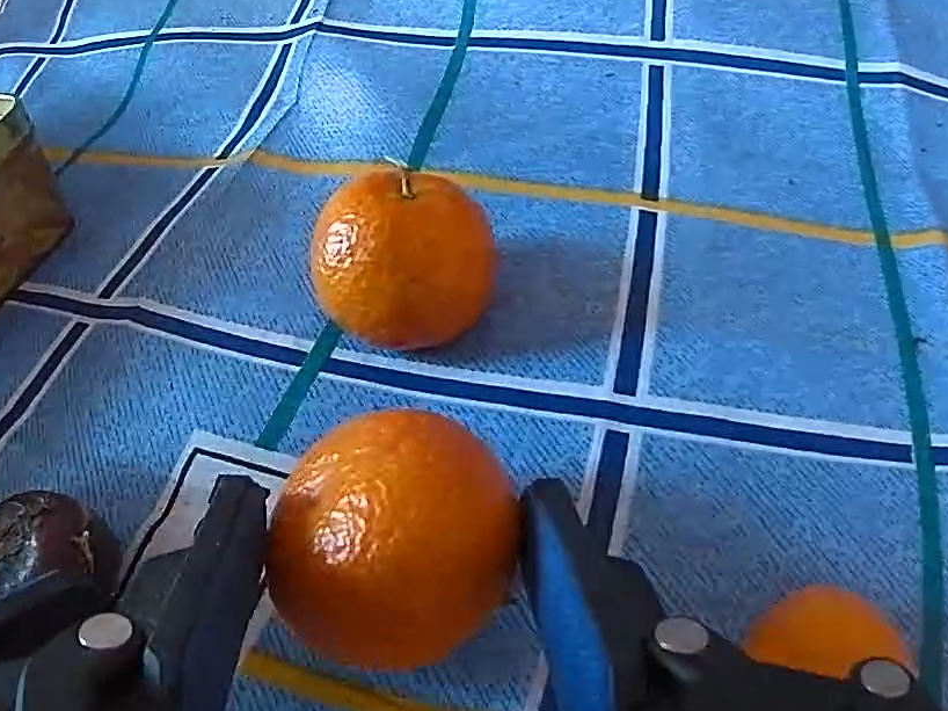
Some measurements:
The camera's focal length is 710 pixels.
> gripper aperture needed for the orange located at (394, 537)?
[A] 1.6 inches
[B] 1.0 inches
A
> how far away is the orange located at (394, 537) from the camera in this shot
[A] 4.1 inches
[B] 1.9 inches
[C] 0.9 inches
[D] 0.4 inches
A
